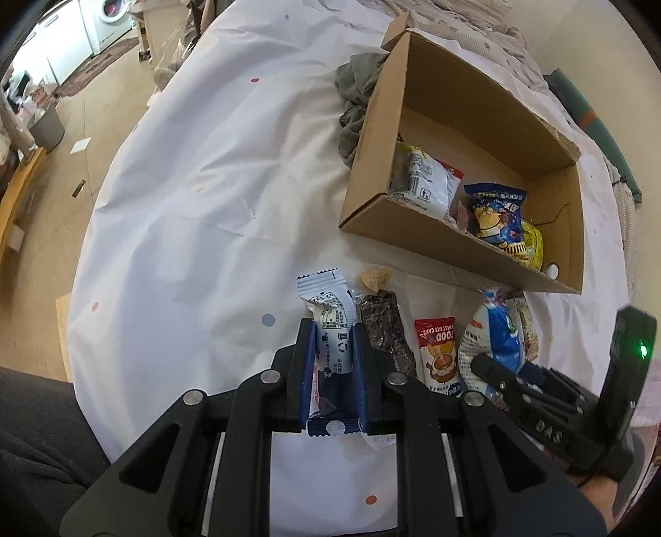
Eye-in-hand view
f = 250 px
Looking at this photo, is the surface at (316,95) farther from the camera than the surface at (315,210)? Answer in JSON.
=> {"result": true}
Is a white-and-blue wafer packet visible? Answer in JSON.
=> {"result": true}
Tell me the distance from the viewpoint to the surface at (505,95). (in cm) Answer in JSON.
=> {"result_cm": 17.4}
